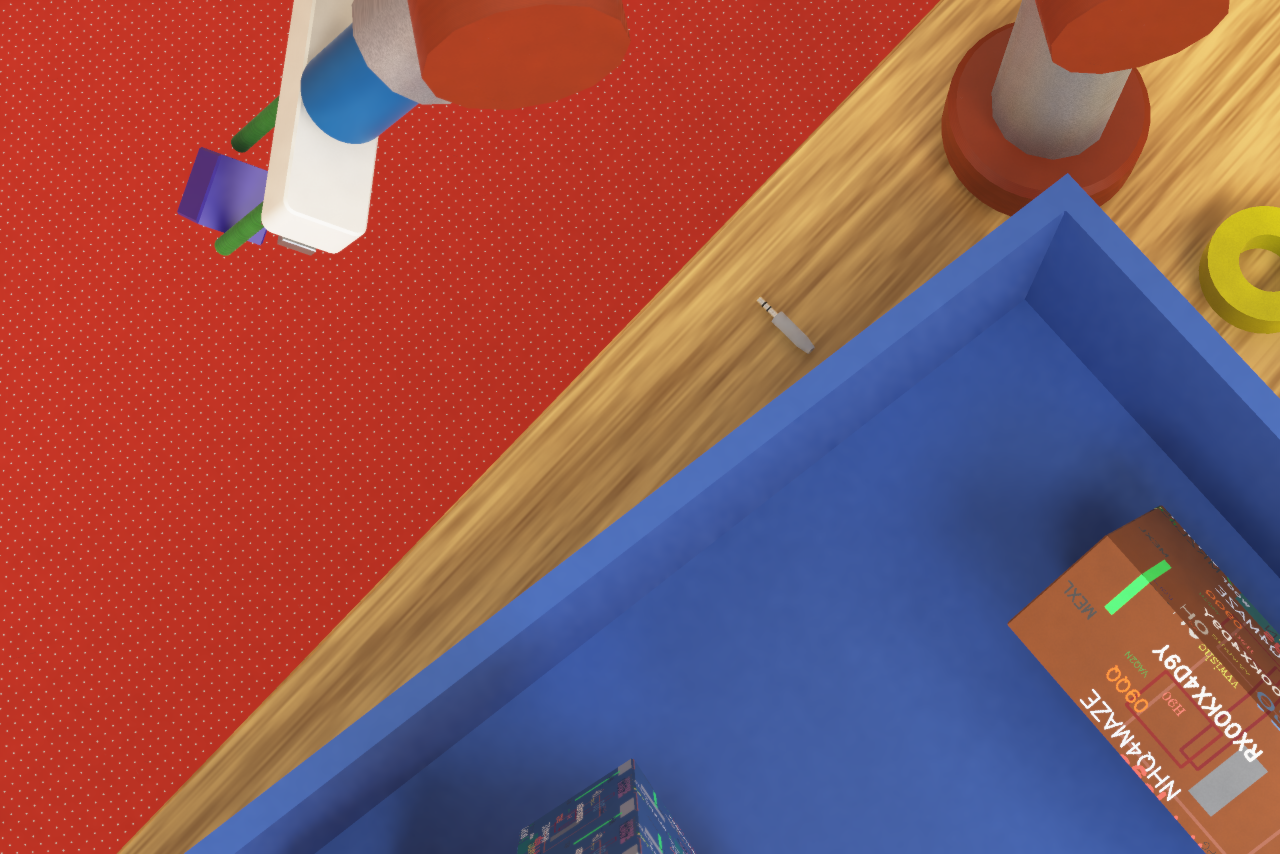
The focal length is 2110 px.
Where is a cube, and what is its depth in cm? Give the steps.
Location: (222, 192)
Endpoints: (211, 228), (236, 160)
Size in pixels = sqrt((236 - 211)^2 + (228 - 160)^2) = 72 px
True size: about 3.4 cm
Depth = focal length * true size / size in pixels = 2110 * 3.4 / 72 = 99.6 cm
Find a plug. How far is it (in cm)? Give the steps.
Location: (788, 328)
Endpoints: (758, 298), (811, 351)
Size in pixels = sqrt((811 - 758)^2 + (351 - 298)^2) = 75 px
True size: about 4.0 cm
Depth = focal length * true size / size in pixels = 2110 * 4.0 / 75 = 112.5 cm
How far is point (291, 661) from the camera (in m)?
1.993
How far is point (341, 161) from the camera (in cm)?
91.8
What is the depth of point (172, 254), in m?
2.119
